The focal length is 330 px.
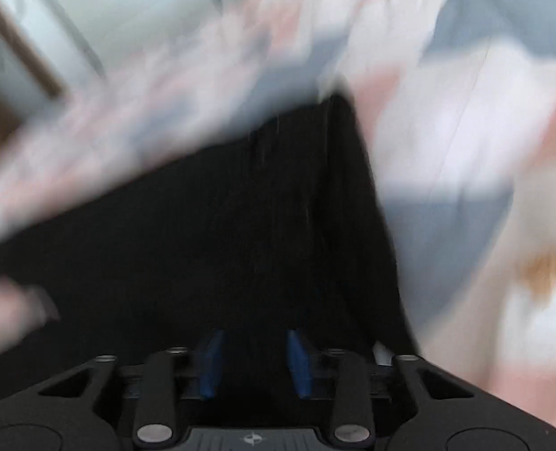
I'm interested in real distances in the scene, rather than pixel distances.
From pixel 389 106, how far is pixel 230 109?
0.679ft

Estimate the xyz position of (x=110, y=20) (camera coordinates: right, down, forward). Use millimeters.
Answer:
(-956, -1267, 1531)

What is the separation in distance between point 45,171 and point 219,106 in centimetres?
41.7

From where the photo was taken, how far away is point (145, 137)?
0.420 metres

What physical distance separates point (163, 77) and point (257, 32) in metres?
0.244

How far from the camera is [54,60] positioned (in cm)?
157.7

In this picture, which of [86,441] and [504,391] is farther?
[504,391]

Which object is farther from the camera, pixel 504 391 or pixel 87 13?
pixel 87 13

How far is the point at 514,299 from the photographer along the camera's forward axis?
0.362 ft

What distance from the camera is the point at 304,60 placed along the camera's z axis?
0.321m

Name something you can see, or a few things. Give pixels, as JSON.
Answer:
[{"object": "trousers", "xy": [239, 227]}]

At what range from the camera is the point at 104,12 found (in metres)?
1.488

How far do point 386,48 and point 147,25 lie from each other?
76.39 inches

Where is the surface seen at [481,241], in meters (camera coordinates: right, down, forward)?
(0.102, 0.005, 0.144)

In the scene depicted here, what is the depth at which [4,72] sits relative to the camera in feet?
7.288

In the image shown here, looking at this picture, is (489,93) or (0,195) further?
(0,195)

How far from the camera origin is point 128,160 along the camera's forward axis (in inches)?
15.53

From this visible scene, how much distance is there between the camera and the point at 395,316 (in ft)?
0.514
